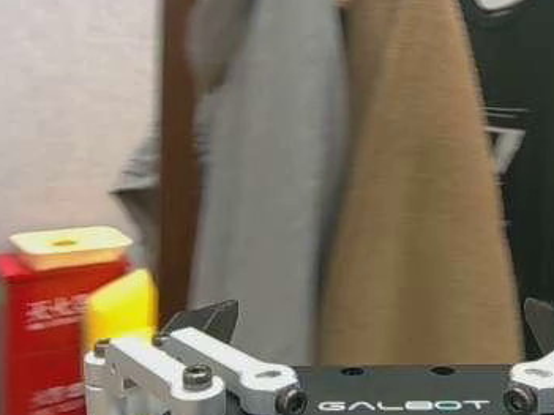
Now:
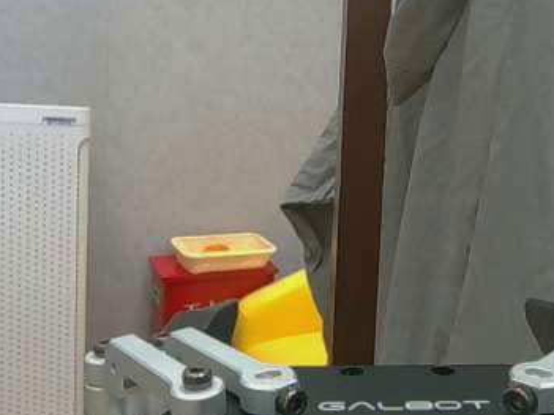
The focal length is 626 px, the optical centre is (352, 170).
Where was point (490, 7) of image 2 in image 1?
[268, 10]
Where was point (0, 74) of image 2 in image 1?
out of view
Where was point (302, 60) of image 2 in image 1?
[152, 51]
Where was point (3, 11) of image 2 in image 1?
out of view
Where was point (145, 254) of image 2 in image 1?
out of view
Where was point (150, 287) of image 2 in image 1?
out of view
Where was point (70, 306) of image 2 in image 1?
out of view
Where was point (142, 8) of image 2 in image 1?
out of view
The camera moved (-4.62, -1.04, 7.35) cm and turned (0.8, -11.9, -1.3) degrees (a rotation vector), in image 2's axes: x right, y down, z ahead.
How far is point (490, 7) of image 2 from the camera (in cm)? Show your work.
In image 1: (268, 10)
Lens distortion: small
With the camera's turn undone = (268, 10) rotated by (-0.8, 11.9, 1.3) degrees = (402, 20)
Shift in x = 402 − 490 = -88 px
Pixels from centre = 402 − 352 = 50 px
Depth = (focal length × move right − pixels from centre × move ahead) ÷ shift = (626 × (-4.62) − 50 × 7.35) ÷ (-88) = (-2892.12 − 367.5) ÷ (-88) = -3259.62 ÷ (-88) = 37.0 cm
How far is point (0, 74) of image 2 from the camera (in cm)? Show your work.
In image 1: out of view, so can't triangulate
Depth by eye ≈ 168.3 cm
